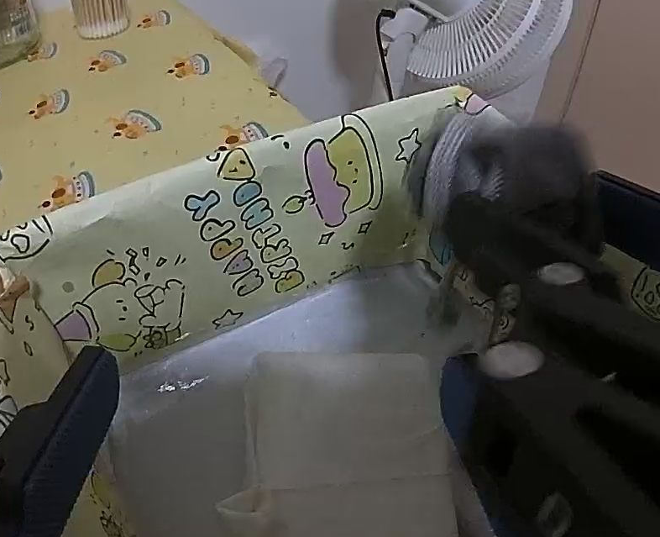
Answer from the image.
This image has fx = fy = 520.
Q: How far back is the surface at (60, 93) relative to the surface at (377, 387), as seen by the camera in mm? Number only.
A: 168
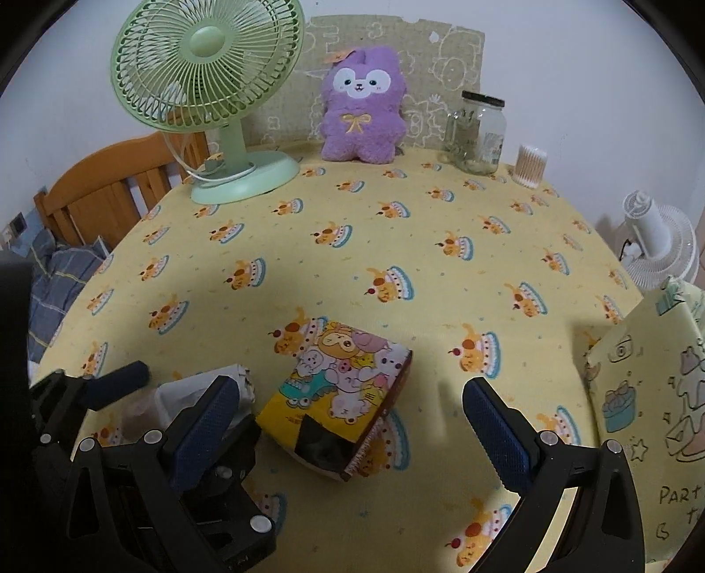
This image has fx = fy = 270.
Q: How far back is the surface at (413, 205) relative to the surface at (172, 323), as seen by the camera in mm? Number only.
A: 111
